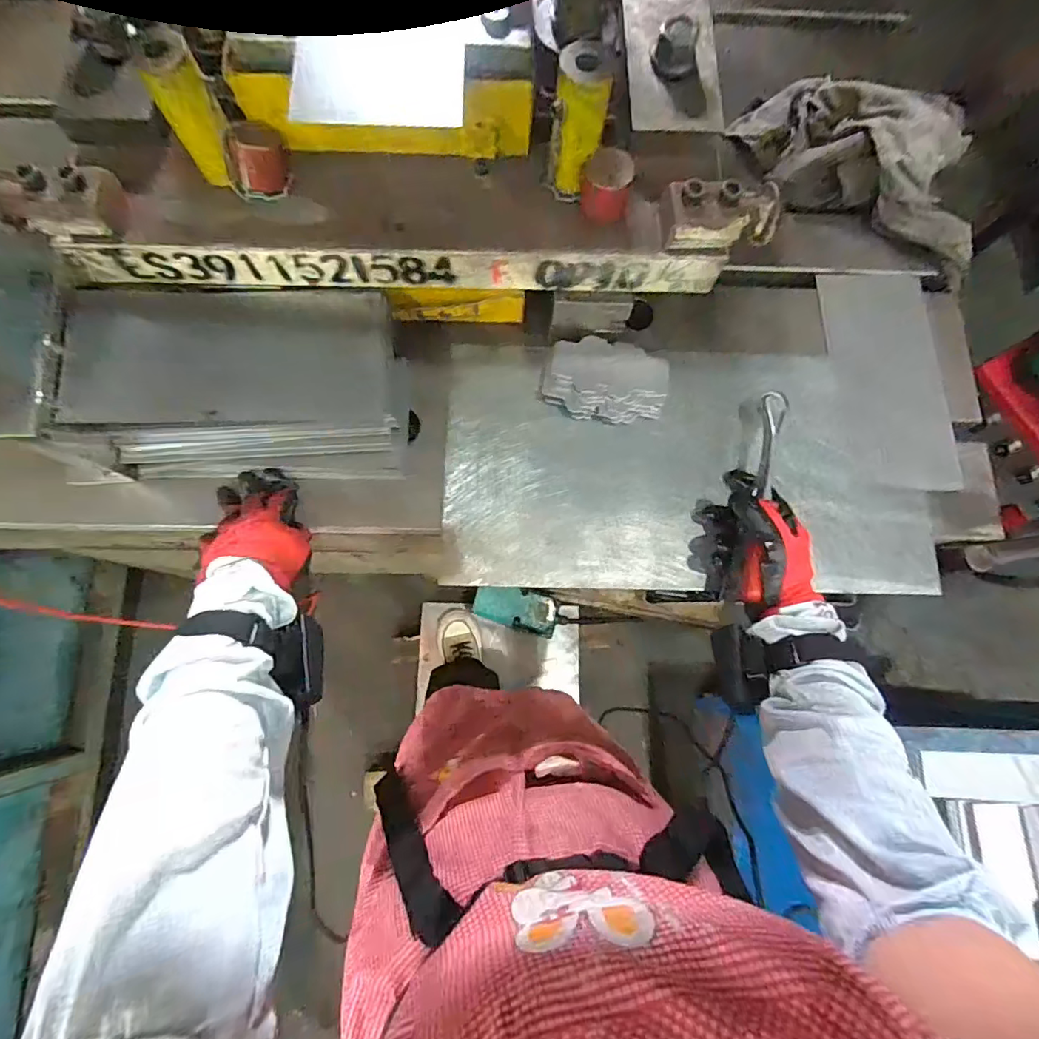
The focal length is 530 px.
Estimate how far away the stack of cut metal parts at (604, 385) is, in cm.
54.0
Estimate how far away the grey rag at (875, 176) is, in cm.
58.9
